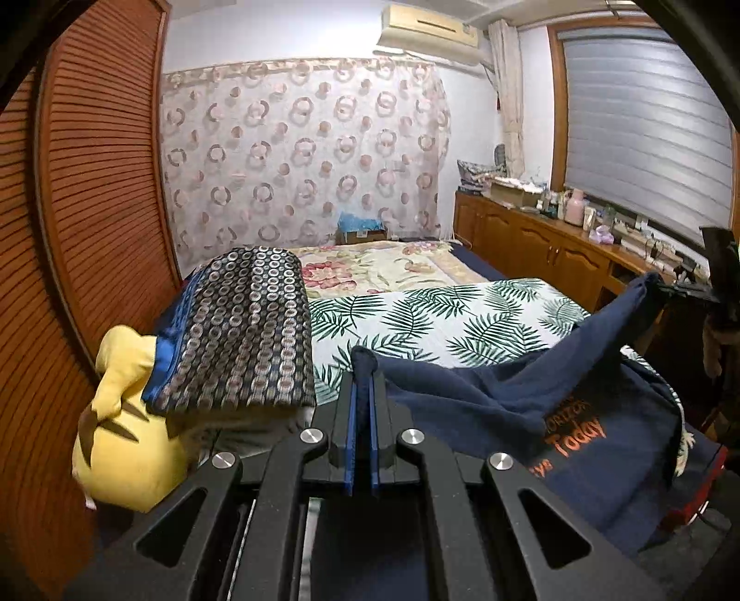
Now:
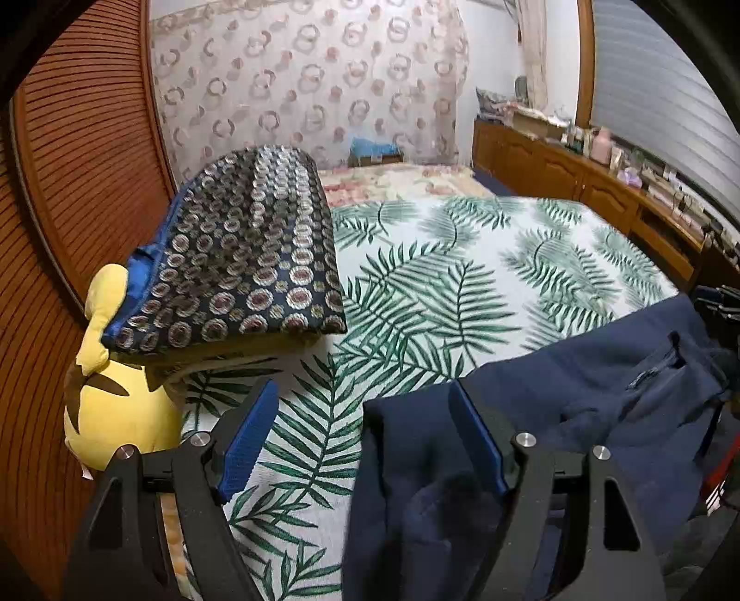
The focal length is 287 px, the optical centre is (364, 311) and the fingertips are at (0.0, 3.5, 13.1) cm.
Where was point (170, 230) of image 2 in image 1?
[187, 318]
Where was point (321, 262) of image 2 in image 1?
[301, 358]
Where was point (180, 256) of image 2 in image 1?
[196, 341]
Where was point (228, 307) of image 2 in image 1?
[238, 387]
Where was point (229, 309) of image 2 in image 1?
[239, 389]
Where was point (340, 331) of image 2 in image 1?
[312, 406]
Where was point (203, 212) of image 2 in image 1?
[212, 306]
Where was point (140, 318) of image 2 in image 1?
[172, 388]
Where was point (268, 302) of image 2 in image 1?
[265, 386]
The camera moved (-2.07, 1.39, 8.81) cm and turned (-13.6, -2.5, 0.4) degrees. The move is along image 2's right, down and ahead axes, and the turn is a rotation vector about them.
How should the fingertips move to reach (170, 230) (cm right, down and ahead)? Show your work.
Match in image 1: (187, 318)
Lens distortion: too large to triangulate
Depth by eye ≈ 21.7 cm
Right of the camera ≈ -18.2 cm
Down from the camera ≈ -7.6 cm
From the fingertips = (right, down, depth) − fingertips = (-18.2, -7.6, 21.7) − (0.0, 3.5, 13.1) = (-18.2, -11.1, 8.6) cm
Between the fingers? no
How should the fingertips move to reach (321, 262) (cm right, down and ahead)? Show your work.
Match in image 1: (301, 358)
Lens distortion: too large to triangulate
Depth by eye ≈ 19.3 cm
Right of the camera = (x − centre x) × depth / focal length = (321 − 364) × 19.3 / 287 = -2.9 cm
Down from the camera = (y − centre y) × depth / focal length = (262 − 311) × 19.3 / 287 = -3.3 cm
From the fingertips = (right, down, depth) − fingertips = (-2.9, -3.3, 19.3) − (0.0, 3.5, 13.1) = (-2.9, -6.8, 6.2) cm
Between the fingers? no
